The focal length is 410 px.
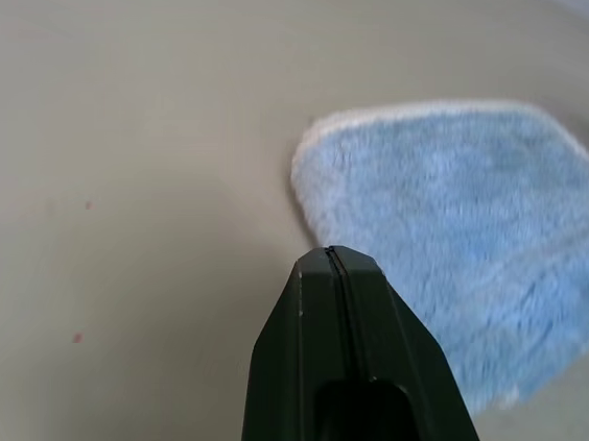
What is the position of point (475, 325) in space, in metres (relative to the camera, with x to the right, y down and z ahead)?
(0.059, 0.034, 0.133)

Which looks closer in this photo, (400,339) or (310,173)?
(400,339)

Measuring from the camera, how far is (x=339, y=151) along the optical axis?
17.5 centimetres

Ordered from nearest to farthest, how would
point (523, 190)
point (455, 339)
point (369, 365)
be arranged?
point (369, 365) → point (455, 339) → point (523, 190)

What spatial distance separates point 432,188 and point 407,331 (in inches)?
4.62

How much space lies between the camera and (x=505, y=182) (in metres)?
0.187

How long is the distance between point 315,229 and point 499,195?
0.086 metres

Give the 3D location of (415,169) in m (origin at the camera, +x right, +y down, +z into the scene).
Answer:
(0.051, -0.022, 0.176)

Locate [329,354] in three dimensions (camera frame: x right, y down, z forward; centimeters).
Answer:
(0.5, 2.0, 6.0)

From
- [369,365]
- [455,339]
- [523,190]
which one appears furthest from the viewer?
[523,190]

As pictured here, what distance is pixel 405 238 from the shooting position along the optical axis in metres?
0.152

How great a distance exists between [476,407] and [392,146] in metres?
0.108

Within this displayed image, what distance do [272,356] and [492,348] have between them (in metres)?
0.096

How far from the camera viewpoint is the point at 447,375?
6.1cm

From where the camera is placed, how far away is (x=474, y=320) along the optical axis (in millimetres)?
134

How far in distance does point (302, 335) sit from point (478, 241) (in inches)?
4.68

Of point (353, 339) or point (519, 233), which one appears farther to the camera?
point (519, 233)

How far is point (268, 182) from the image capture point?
168 millimetres

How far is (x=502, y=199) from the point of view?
178mm

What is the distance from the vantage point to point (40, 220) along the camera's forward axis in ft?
0.453

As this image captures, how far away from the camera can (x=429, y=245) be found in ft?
0.496

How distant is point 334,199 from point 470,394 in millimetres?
80
